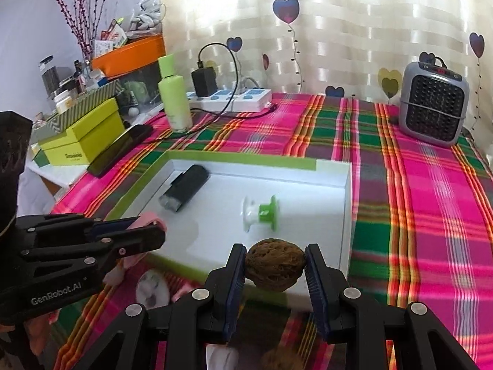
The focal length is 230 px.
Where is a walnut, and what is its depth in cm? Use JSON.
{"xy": [275, 263], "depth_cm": 10.2}
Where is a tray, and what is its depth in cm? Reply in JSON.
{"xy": [312, 191], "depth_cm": 25.1}
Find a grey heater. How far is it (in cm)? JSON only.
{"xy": [435, 93], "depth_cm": 25.8}
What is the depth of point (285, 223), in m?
0.223
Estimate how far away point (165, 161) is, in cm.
28.6
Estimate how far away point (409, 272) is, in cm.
16.6
